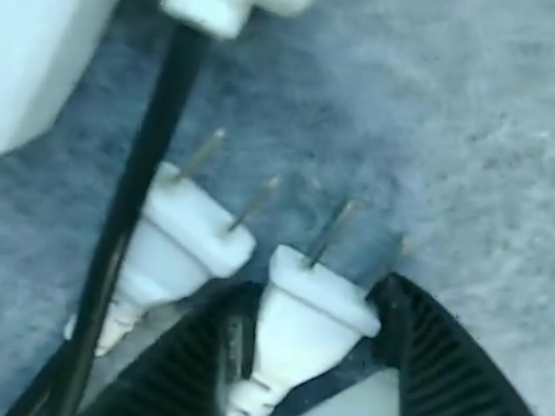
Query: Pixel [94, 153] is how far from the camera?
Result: 11.5 cm from the camera.
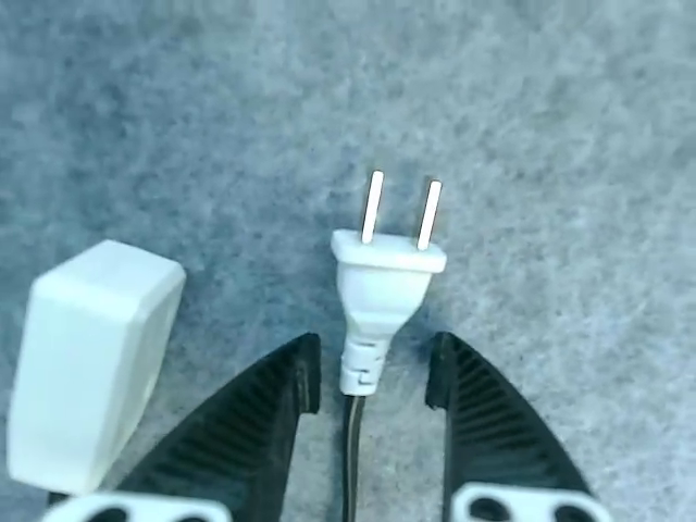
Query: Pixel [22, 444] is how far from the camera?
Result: 9.6 cm from the camera.
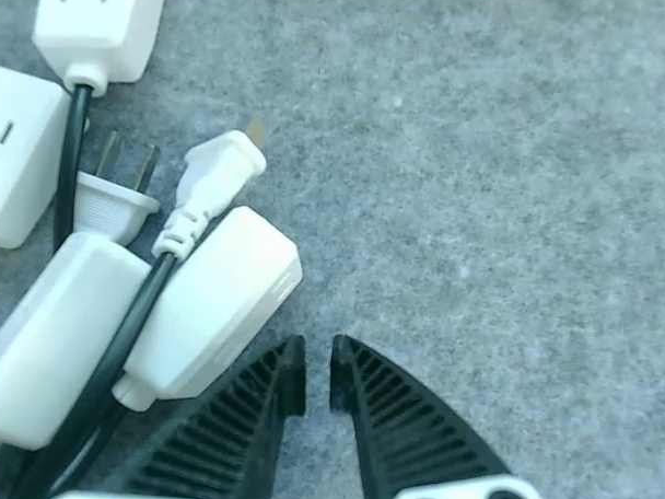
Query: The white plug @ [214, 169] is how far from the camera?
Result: 13.3 cm from the camera.
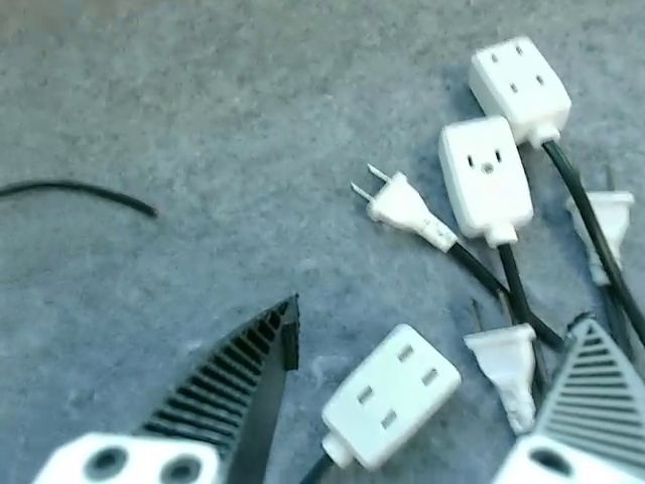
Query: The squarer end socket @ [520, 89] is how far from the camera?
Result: 20.5 cm from the camera.
